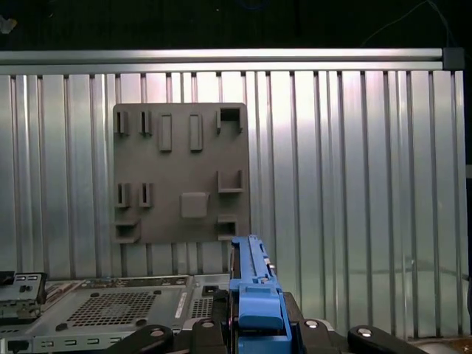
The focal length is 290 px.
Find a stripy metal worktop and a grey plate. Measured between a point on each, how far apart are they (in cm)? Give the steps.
Stripy metal worktop: pixel (354, 184), depth: about 48.1 cm
Grey plate: pixel (180, 173), depth: about 45.2 cm
Gap in the image plane: about 28.2 cm
Depth gap = 48.1 - 45.2 = 2.9 cm
Total distance = sqrt(gap in the image plane^2 + depth gap^2) = sqrt(28.2^2 + 2.9^2) = 28.3 cm
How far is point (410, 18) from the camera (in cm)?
135.6
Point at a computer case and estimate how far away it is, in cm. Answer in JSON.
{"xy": [111, 309], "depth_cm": 33.8}
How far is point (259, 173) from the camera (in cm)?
47.2
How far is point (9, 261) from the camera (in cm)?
44.7
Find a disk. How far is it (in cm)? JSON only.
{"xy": [253, 291], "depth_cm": 12.6}
